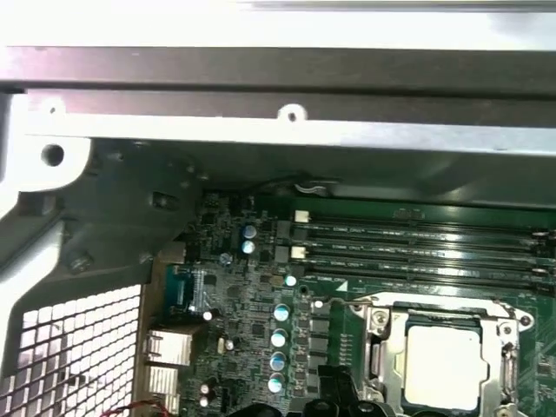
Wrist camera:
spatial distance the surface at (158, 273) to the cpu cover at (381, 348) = 0.133 meters
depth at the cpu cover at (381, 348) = 0.194 meters
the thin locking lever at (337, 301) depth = 0.204 meters
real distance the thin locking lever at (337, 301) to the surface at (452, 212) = 0.085 meters
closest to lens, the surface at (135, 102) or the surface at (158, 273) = the surface at (135, 102)
